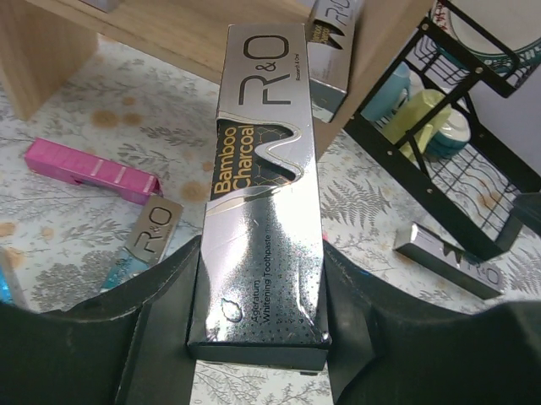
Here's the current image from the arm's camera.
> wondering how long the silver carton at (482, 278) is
~7.4 inches
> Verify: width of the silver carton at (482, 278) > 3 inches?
no
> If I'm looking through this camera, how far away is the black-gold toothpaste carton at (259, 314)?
~4.4 inches
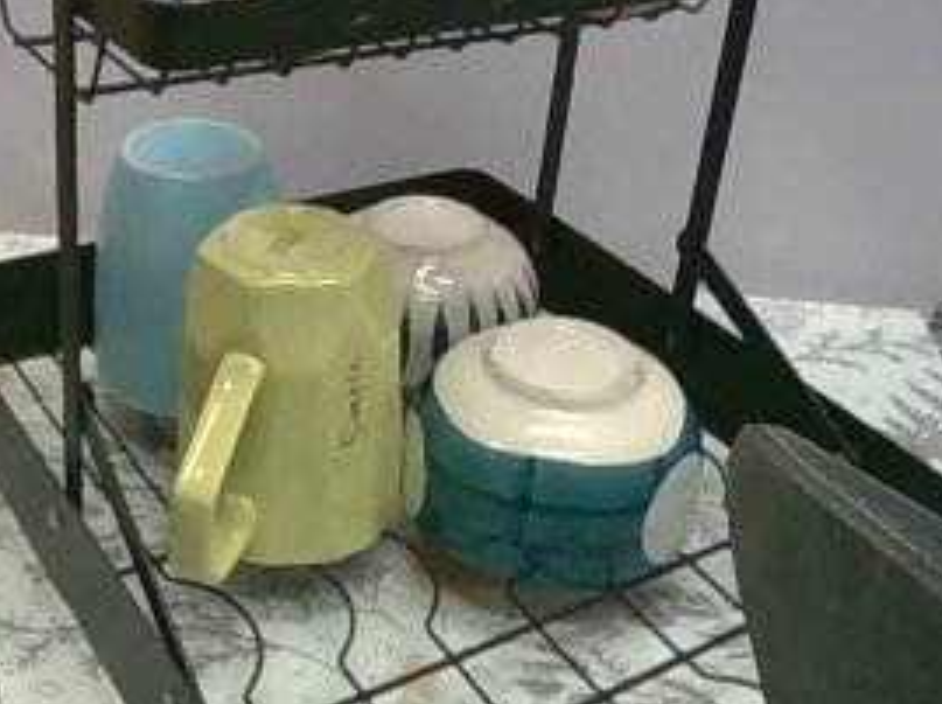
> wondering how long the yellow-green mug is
~5.0 inches
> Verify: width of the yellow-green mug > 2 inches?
yes
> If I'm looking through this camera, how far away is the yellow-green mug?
~18.1 inches
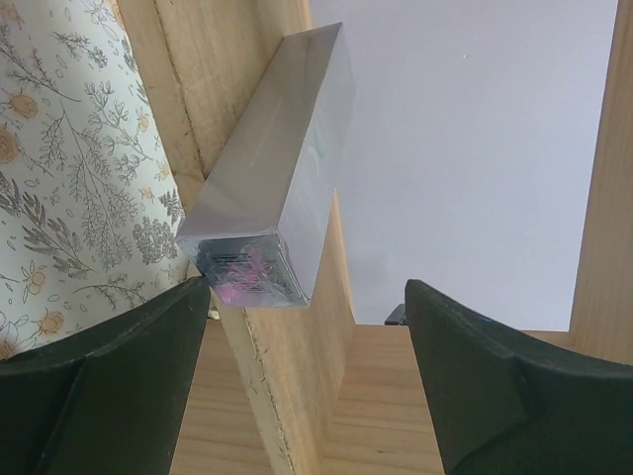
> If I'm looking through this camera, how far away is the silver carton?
~4.8 inches
